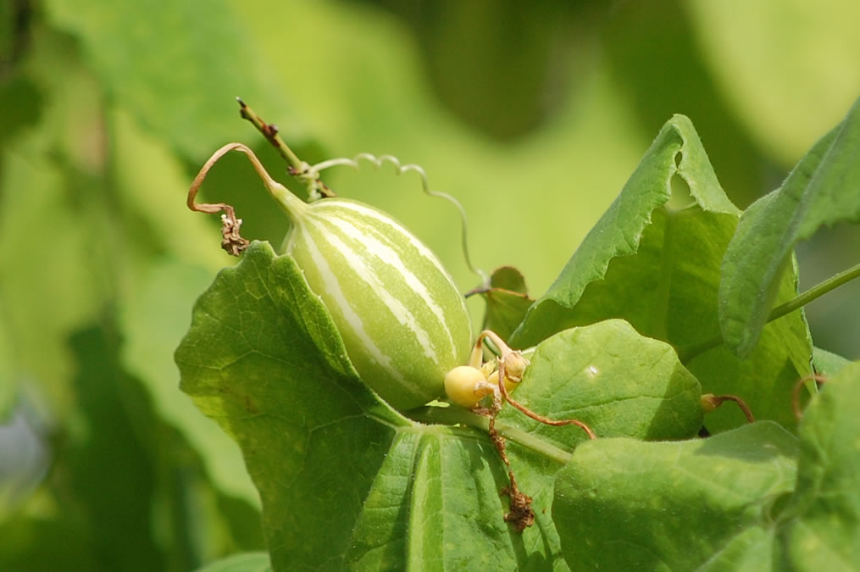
Range to the gourd-like fruit near (368, 287) in centimeters? Round it. Leave out the unit.

27

Could you tell me how long the gourd-like fruit near (368, 287) is in the real world in centimeters? Round it. Leave out the unit.

5

What's the z-distance of the green leaf near (344, 441) from the camera in centimeters? Round it. Leave out the unit.

27

